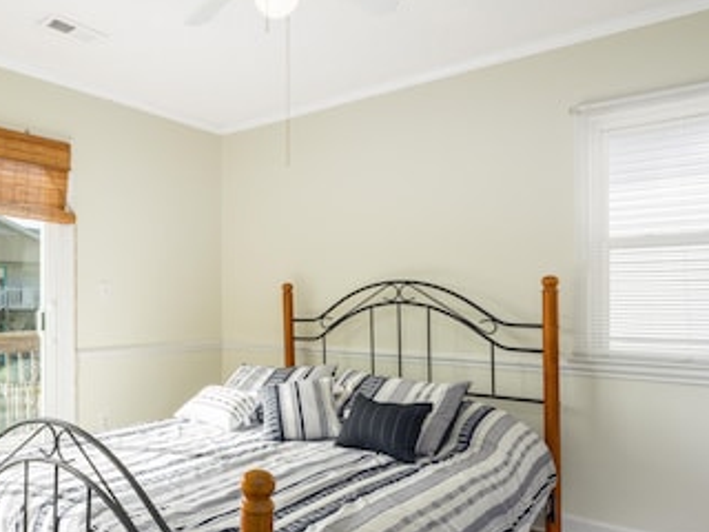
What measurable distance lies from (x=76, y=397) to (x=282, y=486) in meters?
1.81

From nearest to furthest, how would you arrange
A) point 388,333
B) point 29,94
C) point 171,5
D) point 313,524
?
point 313,524 → point 171,5 → point 29,94 → point 388,333

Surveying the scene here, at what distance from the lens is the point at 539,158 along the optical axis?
3533 mm

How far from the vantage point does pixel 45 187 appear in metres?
3.31

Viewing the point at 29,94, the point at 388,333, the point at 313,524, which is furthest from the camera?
the point at 388,333

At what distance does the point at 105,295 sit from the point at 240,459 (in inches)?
64.9

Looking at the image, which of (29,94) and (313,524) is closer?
(313,524)

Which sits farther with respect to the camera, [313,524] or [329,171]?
[329,171]

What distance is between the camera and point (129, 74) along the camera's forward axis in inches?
138

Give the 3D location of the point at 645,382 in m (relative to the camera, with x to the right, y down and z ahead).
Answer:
(1.32, 0.56, 3.28)

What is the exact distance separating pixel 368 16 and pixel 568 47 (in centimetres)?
108

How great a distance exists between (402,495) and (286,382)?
1212 millimetres

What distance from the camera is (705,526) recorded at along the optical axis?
3.12 m

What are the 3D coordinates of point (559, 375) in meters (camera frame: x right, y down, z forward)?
(0.98, 0.56, 3.41)

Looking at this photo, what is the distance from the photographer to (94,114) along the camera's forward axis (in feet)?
12.1

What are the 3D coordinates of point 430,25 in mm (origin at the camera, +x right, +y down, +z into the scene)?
(321, -1140, 3218)

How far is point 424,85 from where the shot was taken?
386 cm

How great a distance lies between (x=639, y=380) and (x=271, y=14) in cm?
239

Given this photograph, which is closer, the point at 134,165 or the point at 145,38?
the point at 145,38

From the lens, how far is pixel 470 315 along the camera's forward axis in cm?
366

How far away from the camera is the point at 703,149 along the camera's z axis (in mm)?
3262

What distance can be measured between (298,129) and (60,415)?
7.93ft

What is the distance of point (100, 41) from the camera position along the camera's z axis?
119 inches
